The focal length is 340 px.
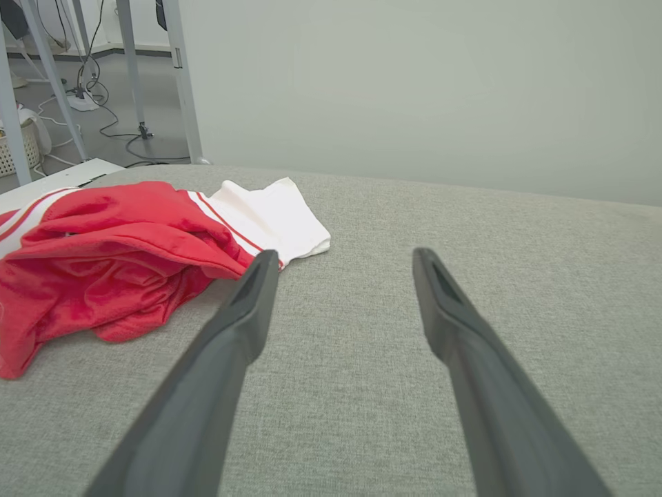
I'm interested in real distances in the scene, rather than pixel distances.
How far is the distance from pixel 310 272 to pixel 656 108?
62.6cm

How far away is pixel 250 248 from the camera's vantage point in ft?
0.88

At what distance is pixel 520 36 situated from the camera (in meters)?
0.47

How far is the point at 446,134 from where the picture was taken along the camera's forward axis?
572mm

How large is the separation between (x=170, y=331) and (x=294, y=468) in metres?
0.12

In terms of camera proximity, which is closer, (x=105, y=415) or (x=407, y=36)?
(x=105, y=415)

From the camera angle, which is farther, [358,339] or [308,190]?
[308,190]

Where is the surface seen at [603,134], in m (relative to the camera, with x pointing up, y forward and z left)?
(0.189, 0.534, -0.449)

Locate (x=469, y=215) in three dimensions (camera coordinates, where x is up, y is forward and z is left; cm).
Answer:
(3.6, 35.5, -14.6)

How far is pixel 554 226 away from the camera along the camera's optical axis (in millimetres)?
346

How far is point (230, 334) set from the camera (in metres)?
0.08

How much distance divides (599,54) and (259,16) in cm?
51.2

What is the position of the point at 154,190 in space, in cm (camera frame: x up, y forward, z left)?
(4.3, 24.3, 12.9)

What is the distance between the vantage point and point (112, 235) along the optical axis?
0.600 ft

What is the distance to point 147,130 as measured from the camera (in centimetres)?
129.1

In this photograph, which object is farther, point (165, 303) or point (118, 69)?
point (118, 69)

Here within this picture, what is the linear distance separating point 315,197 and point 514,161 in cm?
42.1

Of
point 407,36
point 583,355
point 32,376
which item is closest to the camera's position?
point 32,376

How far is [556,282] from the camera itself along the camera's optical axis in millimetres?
276

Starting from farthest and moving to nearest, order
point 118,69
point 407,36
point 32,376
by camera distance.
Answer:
point 118,69 → point 407,36 → point 32,376

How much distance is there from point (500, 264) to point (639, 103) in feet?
1.52

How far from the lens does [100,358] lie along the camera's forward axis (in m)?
0.20

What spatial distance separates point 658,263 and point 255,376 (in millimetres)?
378
